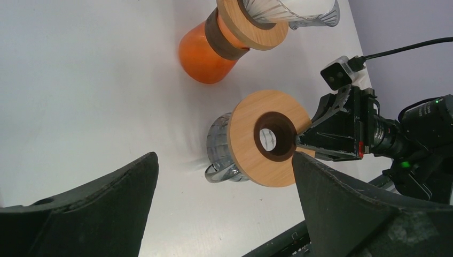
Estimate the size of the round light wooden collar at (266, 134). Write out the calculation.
Real size ≈ 12.1 cm
Endpoints: (253, 181), (278, 91)
Apparent size = sqrt((278 - 253)^2 + (181 - 91)^2) = 93 px
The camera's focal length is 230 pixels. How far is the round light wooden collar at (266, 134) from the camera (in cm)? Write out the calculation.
Distance = focal length * real size / apparent size = 230 * 12.1 / 93 = 29.9 cm
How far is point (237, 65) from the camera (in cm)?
42.0
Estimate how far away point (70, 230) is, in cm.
6.6
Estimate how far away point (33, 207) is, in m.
0.06
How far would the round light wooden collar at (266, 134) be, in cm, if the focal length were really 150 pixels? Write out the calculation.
Distance = focal length * real size / apparent size = 150 * 12.1 / 93 = 19.5 cm
